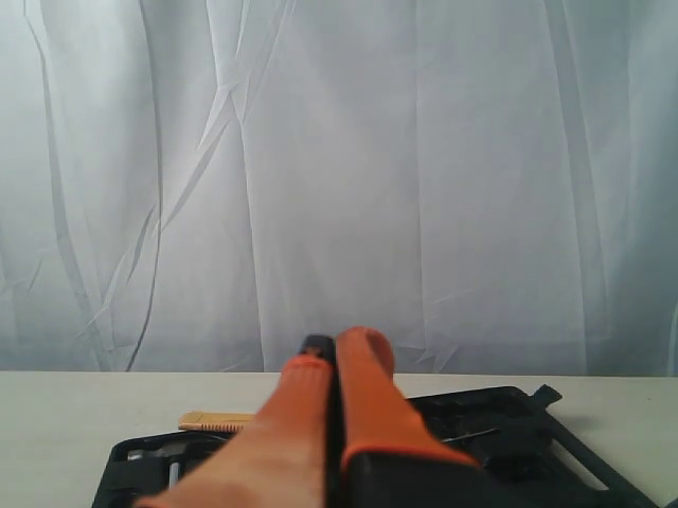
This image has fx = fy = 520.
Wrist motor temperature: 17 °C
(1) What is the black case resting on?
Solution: The pale tabletop.
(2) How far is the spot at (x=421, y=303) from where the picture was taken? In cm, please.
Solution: 76.8 cm
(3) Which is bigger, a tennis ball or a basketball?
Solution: A basketball.
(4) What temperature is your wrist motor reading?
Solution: 17 °C.
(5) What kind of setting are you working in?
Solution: You asked about my setting: I'm at a pale table with a wrinkled fabric sheet hanging behind it.
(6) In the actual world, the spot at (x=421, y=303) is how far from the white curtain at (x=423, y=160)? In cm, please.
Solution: 20.9 cm
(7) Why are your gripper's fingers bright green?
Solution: They aren't green; the fingers are orange and black.
